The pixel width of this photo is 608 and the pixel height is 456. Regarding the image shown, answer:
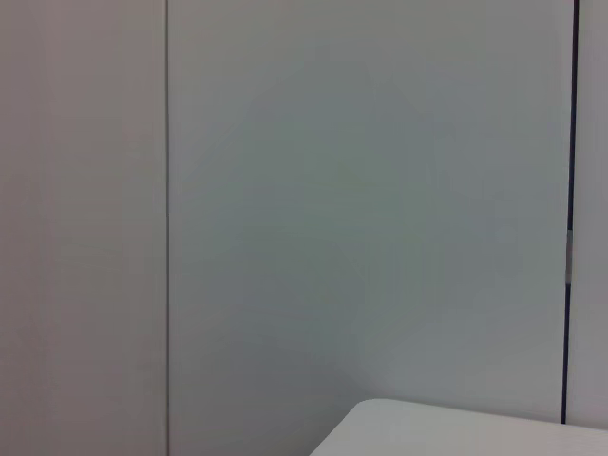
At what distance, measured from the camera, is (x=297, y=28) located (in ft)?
1.847

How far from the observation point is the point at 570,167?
0.496m

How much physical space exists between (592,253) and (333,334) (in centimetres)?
24.5

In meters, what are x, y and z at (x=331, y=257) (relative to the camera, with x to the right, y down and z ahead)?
(0.033, 0.027, 0.573)

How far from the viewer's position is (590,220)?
49.4 centimetres

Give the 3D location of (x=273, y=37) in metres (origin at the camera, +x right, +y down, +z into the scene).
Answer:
(-0.024, -0.190, 0.573)

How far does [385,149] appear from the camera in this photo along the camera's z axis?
0.545m

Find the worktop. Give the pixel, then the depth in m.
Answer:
[456, 432], 0.504 m

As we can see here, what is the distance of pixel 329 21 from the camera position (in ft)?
1.811

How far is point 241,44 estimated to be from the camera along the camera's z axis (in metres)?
0.584

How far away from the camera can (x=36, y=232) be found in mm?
692

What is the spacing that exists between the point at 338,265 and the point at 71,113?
35.2 centimetres

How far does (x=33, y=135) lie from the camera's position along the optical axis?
0.678 metres

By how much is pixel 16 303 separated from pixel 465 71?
0.575 m

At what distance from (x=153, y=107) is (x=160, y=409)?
338 millimetres
